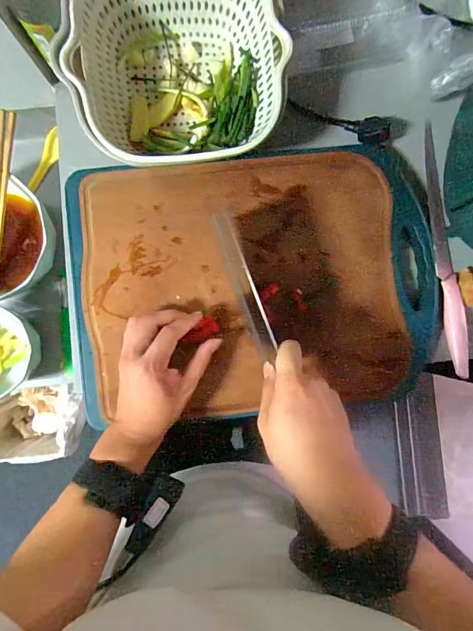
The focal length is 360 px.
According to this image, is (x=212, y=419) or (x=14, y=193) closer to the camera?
(x=212, y=419)

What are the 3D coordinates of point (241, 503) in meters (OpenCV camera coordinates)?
(0.005, 0.198, 0.385)

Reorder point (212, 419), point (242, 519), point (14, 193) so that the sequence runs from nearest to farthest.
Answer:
point (242, 519)
point (212, 419)
point (14, 193)

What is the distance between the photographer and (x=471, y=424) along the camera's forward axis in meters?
1.302

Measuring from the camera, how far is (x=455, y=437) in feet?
4.295

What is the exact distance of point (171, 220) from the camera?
1.403ft

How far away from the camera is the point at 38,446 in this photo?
622 mm

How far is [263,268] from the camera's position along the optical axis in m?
0.431

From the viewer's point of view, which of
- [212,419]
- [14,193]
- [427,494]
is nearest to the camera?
[212,419]

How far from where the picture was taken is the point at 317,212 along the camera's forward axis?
42.7 cm

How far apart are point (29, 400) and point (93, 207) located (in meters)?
0.418

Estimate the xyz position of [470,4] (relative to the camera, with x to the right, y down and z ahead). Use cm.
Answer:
(27.9, -37.0, 43.3)

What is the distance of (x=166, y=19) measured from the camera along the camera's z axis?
40.6cm

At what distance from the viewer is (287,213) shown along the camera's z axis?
1.412 feet

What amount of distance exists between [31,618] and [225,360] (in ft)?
0.856

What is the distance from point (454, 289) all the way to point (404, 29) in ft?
1.079

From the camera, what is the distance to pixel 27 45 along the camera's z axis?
14.88 inches

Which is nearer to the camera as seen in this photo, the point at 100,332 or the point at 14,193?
the point at 100,332

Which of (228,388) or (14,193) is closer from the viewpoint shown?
(228,388)

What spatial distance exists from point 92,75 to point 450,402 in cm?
141.2

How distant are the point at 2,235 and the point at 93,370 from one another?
0.791 feet

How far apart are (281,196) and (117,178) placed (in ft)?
0.632

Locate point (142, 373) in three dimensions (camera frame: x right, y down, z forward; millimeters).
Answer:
(-89, 54, 344)
